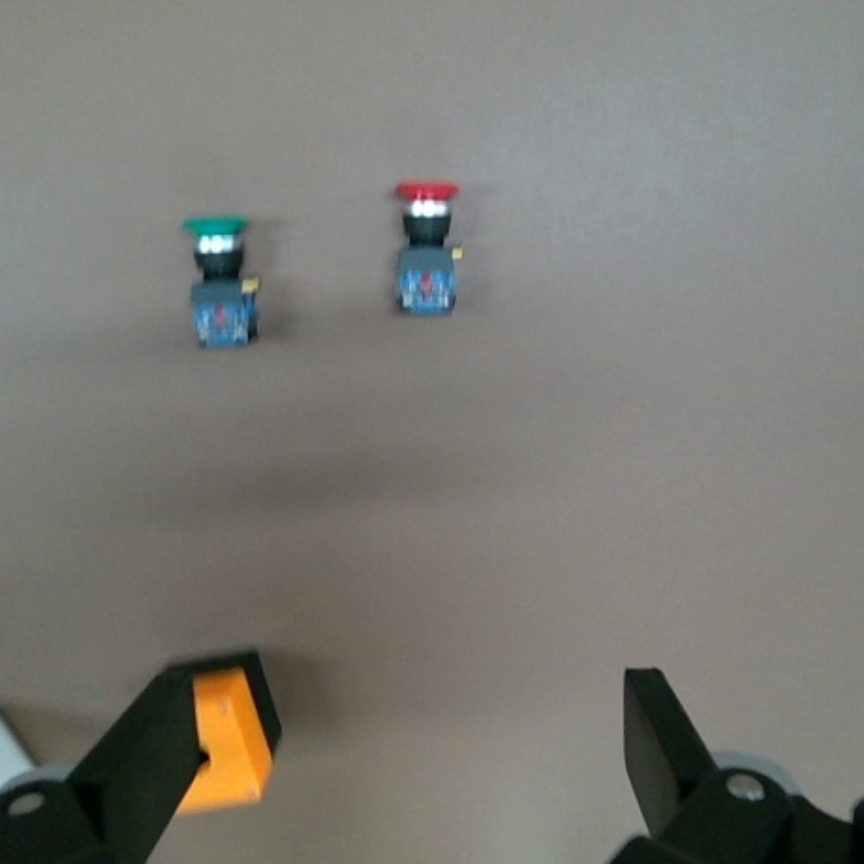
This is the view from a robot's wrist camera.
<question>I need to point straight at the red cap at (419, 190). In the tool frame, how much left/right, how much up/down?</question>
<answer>Left: 1.0 cm / up: 16.4 cm.</answer>
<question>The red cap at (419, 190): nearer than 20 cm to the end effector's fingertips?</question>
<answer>No.</answer>
